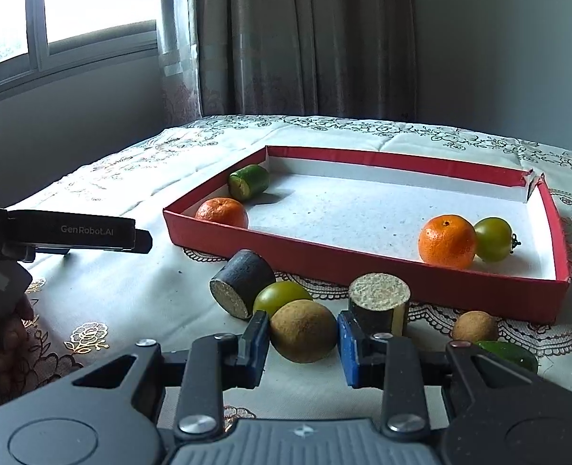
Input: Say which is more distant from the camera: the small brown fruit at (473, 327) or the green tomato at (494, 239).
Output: Probably the green tomato.
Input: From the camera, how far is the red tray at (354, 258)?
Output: About 21.7 centimetres.
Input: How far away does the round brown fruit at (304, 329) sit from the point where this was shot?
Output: I'd say 12.8 centimetres.
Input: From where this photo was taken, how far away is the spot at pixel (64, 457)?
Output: Estimated at 4.2 centimetres.
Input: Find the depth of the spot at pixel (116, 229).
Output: 20.4 centimetres.
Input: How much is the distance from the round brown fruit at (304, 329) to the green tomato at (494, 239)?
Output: It's about 17.8 centimetres.
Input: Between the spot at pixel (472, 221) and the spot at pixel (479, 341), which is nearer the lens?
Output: The spot at pixel (479, 341), I think.
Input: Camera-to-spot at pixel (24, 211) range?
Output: The spot at pixel (24, 211) sits about 16.8 centimetres away.
